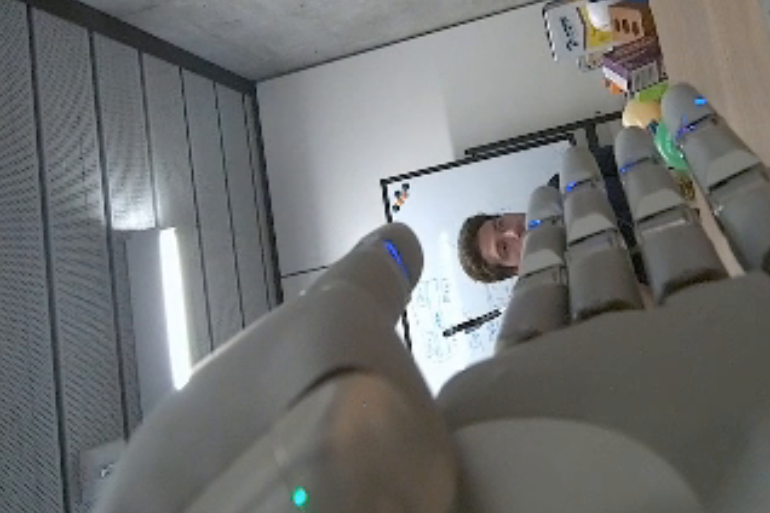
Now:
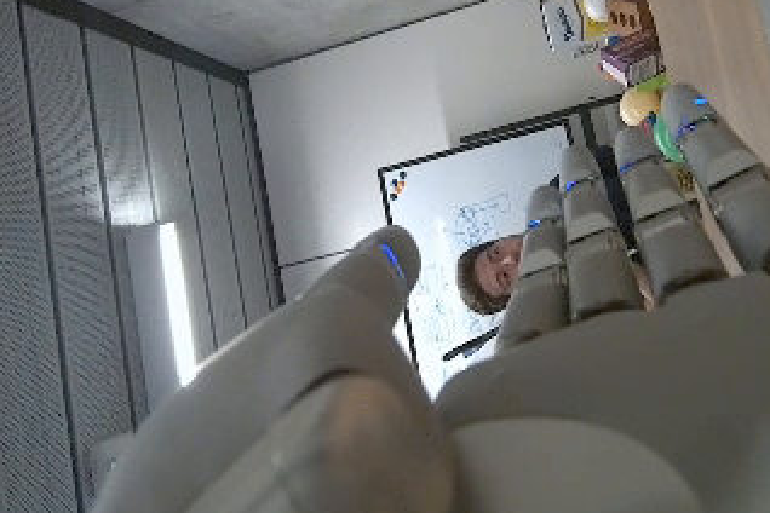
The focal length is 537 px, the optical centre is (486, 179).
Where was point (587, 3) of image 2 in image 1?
[590, 10]
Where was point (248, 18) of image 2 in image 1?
[256, 26]
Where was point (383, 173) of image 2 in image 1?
[386, 183]
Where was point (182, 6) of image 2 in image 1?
[191, 13]
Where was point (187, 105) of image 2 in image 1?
[194, 112]
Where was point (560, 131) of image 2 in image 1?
[564, 144]
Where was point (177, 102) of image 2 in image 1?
[184, 109]
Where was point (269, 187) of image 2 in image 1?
[273, 196]
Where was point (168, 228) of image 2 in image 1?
[169, 233]
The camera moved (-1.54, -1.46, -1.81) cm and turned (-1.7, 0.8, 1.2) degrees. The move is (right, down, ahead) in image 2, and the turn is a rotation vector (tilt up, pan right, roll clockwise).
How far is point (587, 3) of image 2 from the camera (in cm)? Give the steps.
Match in image 1: (590, 10)
Lens distortion: small, but non-square pixels can throw off triangulation
Estimated depth ≈ 94.8 cm
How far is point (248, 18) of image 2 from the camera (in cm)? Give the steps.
Match in image 1: (256, 26)
Lens distortion: small, but non-square pixels can throw off triangulation
Estimated depth ≈ 205.4 cm
